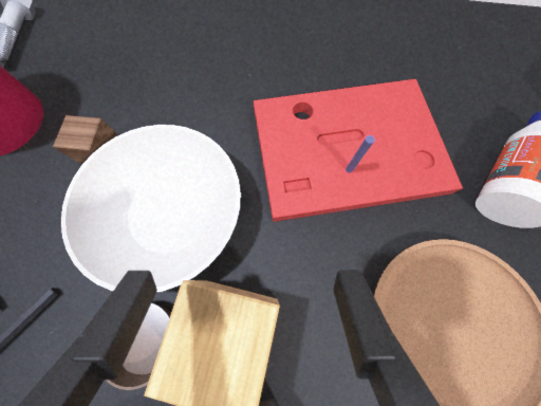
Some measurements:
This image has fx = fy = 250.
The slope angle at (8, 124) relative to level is 87°.
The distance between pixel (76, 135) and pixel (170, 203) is 3.7 in.
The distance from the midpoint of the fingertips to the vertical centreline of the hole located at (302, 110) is 6.3 in.
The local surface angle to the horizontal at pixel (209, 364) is 0°.
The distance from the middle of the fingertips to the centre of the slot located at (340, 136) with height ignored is 5.8 in.
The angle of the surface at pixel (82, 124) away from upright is 90°.
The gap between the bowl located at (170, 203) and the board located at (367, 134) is 1.2 in.
